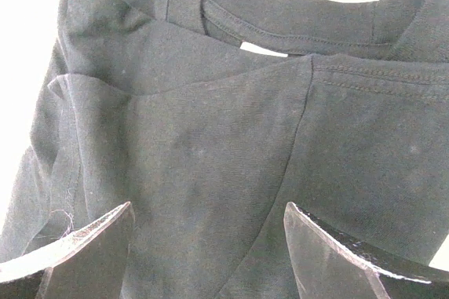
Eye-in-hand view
Align with the black cloth at pixel (184, 125): left or right?
Left

To grab the small white label at pixel (246, 46), do I steer left or right?
Right

Looking down the gripper's axis, how far ahead of the tips is the small white label at pixel (246, 46)?
Roughly 96 millimetres

